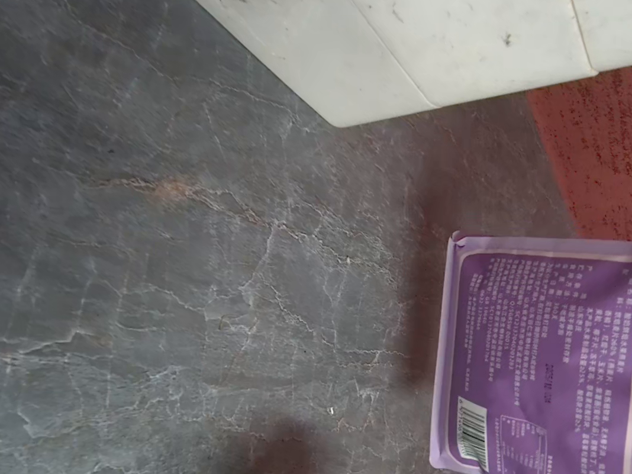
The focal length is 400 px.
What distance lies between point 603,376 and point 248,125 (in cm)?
23.3

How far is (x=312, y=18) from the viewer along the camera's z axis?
0.632 ft

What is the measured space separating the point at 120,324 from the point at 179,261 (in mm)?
38

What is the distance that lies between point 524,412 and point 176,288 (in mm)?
214

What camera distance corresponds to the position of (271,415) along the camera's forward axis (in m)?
0.246

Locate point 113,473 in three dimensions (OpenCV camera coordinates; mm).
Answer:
(-94, 104, 187)

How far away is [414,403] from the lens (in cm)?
35.5

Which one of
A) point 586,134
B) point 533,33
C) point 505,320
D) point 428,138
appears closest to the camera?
point 533,33

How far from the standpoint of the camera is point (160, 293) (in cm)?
20.1

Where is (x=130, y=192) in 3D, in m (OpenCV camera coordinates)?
(-0.083, -0.018, 0.192)

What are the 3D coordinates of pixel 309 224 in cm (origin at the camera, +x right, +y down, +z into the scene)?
(-0.3, -0.7, 26.3)

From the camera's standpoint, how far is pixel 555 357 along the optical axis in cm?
21.6

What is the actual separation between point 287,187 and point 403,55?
9.8 centimetres

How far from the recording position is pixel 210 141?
0.218 meters

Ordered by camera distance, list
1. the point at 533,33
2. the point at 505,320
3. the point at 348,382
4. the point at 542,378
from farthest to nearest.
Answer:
the point at 348,382
the point at 505,320
the point at 542,378
the point at 533,33

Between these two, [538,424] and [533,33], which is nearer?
[533,33]

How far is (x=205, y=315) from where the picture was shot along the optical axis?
0.710ft

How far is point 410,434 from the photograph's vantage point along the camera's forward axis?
0.353 m

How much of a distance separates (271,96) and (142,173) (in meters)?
0.086

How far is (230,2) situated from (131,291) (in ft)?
0.444

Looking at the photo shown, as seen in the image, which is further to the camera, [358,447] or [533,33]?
[358,447]

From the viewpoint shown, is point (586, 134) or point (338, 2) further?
point (586, 134)

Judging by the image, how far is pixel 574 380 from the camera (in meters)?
0.207
